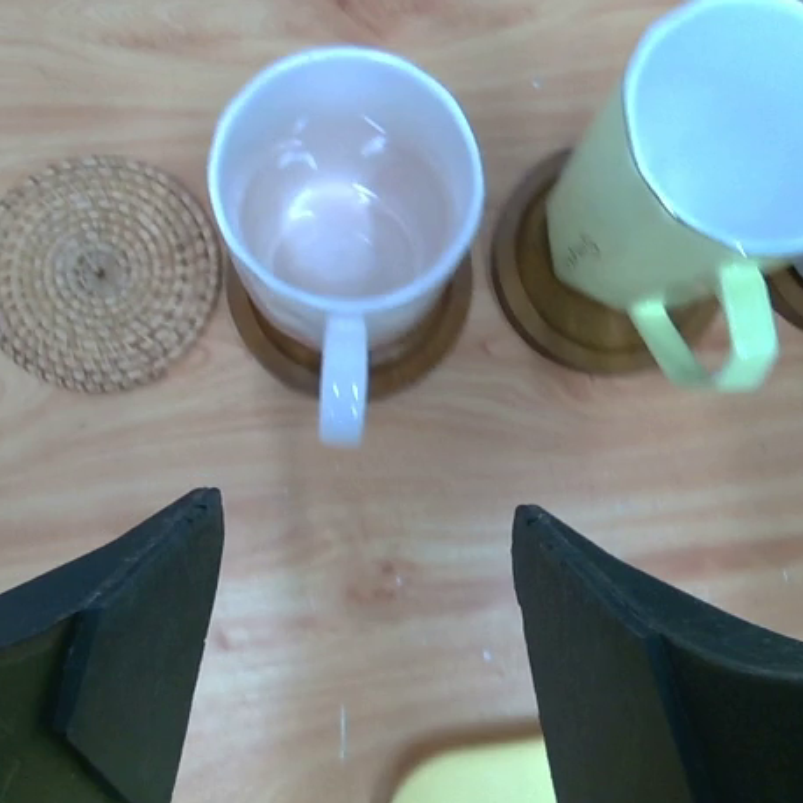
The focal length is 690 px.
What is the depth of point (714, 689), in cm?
6.2
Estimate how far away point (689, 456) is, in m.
0.32
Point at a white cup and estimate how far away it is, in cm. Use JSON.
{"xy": [348, 191], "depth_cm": 30.3}
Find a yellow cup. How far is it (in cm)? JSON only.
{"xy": [737, 149], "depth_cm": 21.4}
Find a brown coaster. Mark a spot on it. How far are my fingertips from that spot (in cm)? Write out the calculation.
Where the fingertips would meet: pixel (365, 512), depth ≈ 14.9 cm
Brown coaster: pixel (99, 255), depth ≈ 30.4 cm
Forward = object depth - fingertip depth = 30.4 - 14.9 = 15.5 cm
Right of the fingertips ≈ -11.9 cm
Down from the fingertips ≈ -9.5 cm
Total distance = √(forward² + right² + down²) = √(15.5² + (-11.9)² + (-9.5)²) = 21.7 cm
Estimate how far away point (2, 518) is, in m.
0.29
